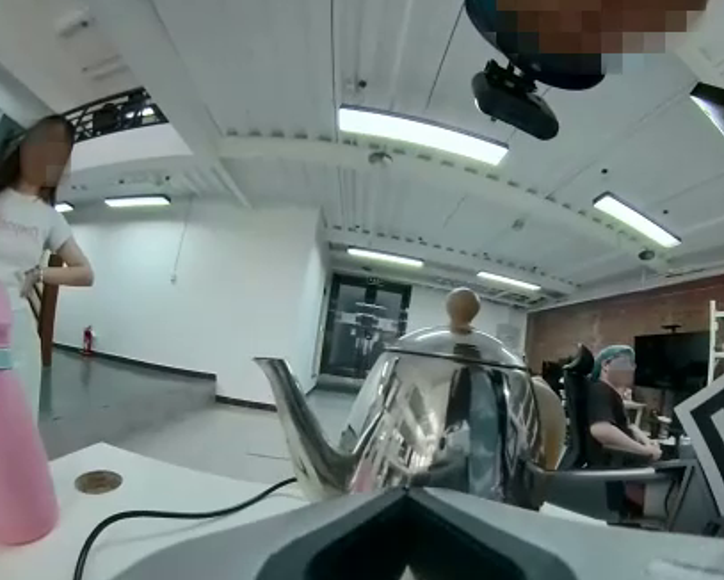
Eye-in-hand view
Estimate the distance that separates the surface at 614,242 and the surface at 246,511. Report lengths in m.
4.1 m or so.
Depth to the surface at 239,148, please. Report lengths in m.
It's roughly 2.7 m from the lens.
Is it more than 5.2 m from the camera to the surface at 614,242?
no
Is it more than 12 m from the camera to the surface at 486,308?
no
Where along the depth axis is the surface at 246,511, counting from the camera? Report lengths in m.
0.2 m from the camera.
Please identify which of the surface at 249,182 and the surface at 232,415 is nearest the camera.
Closer: the surface at 232,415
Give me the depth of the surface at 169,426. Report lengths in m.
It's 2.2 m away.
